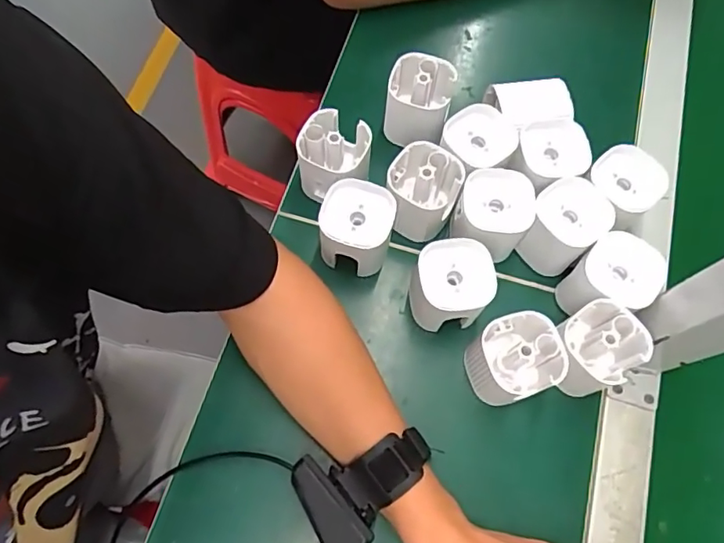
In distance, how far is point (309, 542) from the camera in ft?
1.222

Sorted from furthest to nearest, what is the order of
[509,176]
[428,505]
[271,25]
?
[271,25] → [509,176] → [428,505]

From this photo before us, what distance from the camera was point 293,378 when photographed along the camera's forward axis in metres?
0.365

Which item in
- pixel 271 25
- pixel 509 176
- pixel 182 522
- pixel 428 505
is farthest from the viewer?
pixel 271 25

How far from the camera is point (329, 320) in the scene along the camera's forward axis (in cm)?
36.9

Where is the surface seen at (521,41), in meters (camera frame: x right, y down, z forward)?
(0.180, -0.260, 0.603)

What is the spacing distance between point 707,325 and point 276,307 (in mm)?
271

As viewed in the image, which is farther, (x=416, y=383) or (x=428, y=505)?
(x=416, y=383)

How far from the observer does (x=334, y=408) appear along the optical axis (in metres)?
0.357

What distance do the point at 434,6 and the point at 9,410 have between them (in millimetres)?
523

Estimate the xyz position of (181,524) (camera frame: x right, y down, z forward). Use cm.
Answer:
(-12.7, 17.8, 37.5)

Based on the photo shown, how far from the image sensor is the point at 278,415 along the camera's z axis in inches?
15.59

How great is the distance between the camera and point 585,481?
38.2 cm

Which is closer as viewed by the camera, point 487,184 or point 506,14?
point 487,184

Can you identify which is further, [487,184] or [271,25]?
[271,25]

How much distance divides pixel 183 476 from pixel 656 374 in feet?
1.204

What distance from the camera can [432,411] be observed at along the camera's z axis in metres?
0.412

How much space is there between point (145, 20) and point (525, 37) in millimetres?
642

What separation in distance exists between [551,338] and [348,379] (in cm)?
14.4

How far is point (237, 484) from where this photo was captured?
384mm

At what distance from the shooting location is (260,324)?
36.6 cm

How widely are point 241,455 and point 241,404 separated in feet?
0.120

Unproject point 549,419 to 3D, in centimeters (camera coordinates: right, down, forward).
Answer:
(14.3, 11.3, 40.7)
